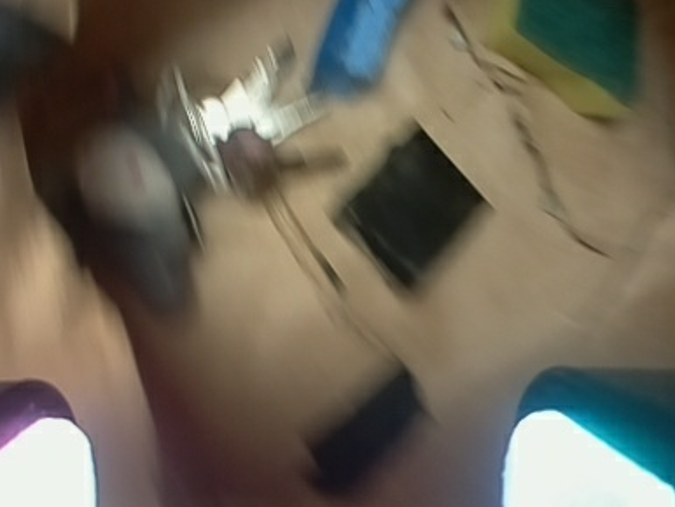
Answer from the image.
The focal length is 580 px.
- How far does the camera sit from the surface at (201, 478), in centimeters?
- 21.7 centimeters
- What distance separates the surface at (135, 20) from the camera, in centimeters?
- 20.6 centimeters
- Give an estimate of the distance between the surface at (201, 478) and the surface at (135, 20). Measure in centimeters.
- 17.5 centimeters
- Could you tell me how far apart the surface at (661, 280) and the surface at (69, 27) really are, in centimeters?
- 23.0 centimeters
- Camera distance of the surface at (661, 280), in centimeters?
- 23.7 centimeters
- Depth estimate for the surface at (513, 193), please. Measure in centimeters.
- 24.3 centimeters
